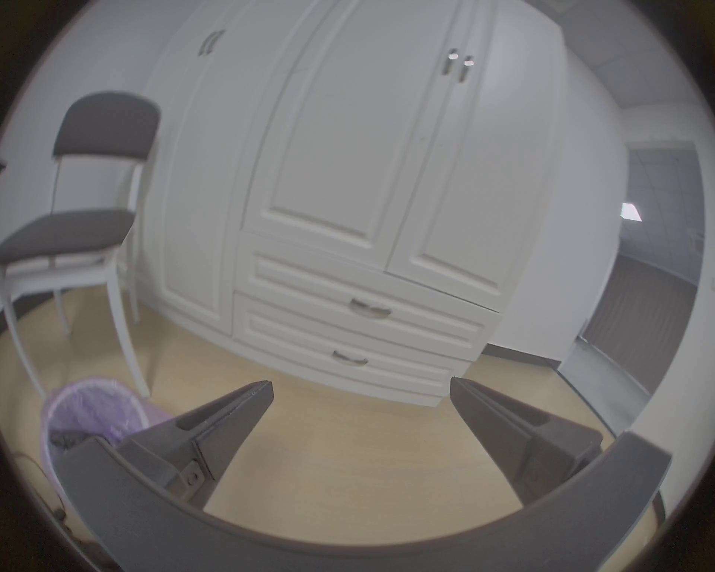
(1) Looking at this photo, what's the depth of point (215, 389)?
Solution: 45.6 cm
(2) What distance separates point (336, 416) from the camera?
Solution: 53.4 cm
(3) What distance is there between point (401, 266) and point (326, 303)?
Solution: 22.1 cm
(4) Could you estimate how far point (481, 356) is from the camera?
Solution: 117.0 cm
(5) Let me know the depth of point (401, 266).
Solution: 47.7 cm
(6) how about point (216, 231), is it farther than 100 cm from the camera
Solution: no
